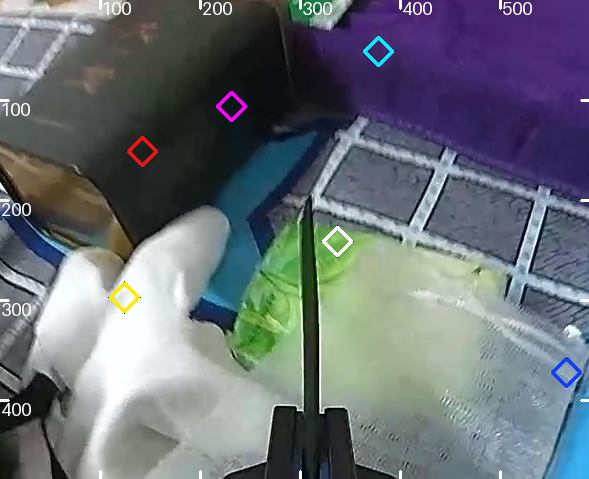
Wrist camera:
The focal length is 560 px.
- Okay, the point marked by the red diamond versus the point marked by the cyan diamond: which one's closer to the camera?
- The point marked by the red diamond is nearer.
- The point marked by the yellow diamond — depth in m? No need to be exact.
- 0.17 m, roughly.
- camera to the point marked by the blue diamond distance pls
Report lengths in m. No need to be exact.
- It's roughly 0.15 m from the lens.
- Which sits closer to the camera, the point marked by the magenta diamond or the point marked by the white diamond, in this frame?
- Closer: the point marked by the white diamond
